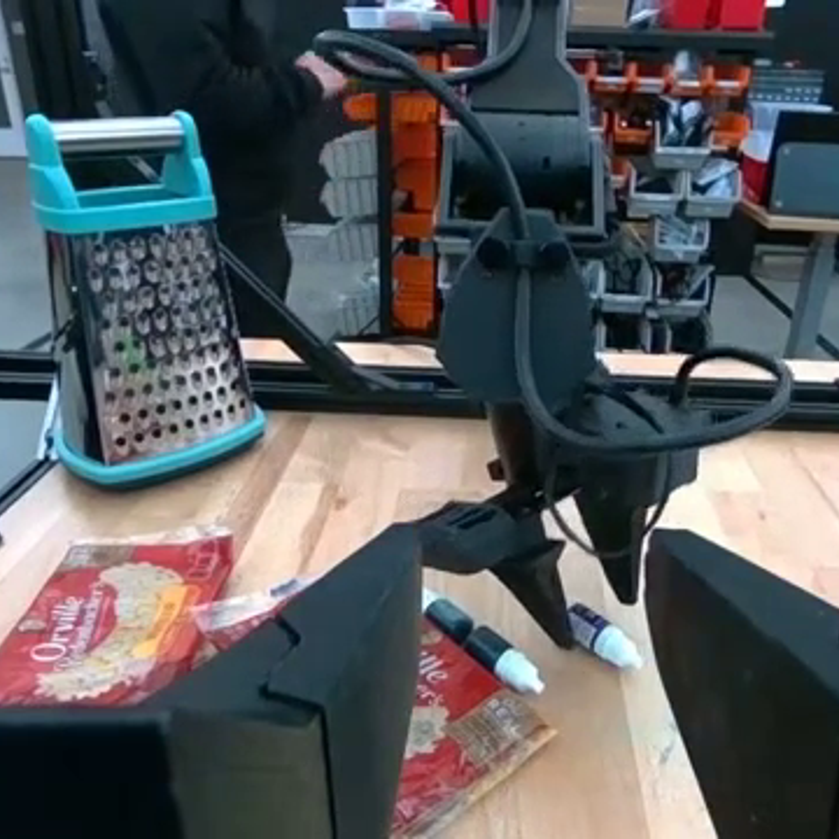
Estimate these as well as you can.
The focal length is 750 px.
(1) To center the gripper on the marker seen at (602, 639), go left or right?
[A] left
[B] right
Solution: B
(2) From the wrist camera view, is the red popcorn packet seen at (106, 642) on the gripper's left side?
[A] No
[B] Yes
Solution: B
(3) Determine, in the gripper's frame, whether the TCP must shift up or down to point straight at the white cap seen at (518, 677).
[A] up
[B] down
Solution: B
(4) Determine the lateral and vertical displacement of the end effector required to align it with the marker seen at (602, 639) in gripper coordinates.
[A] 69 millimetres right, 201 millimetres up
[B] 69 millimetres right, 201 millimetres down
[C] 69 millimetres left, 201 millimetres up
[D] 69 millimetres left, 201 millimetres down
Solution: B
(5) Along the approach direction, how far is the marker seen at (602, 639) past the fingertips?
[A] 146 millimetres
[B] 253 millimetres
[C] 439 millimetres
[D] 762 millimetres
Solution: B
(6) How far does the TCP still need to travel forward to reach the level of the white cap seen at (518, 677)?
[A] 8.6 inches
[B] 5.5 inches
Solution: A
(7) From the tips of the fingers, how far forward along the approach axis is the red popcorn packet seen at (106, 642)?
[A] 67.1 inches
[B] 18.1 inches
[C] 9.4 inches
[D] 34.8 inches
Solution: C
